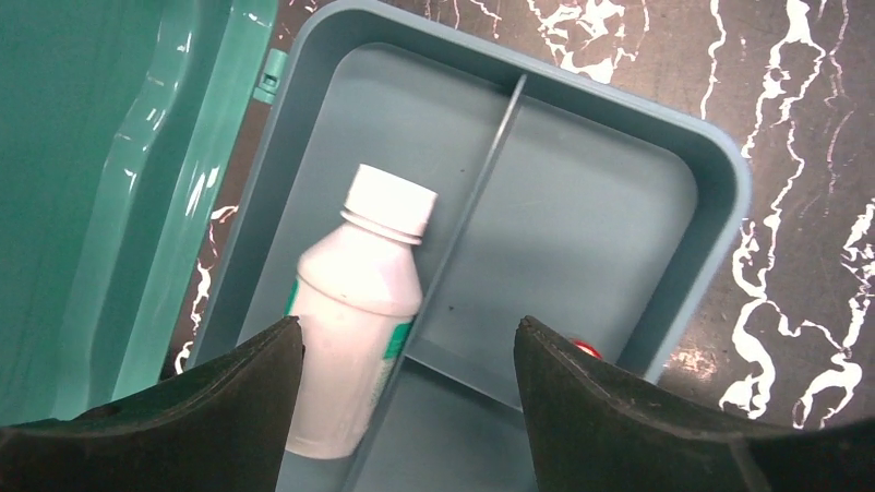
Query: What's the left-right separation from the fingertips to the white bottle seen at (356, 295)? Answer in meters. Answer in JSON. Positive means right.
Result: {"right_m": -0.015}
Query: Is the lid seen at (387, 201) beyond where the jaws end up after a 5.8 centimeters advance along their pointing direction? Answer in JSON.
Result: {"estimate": false}
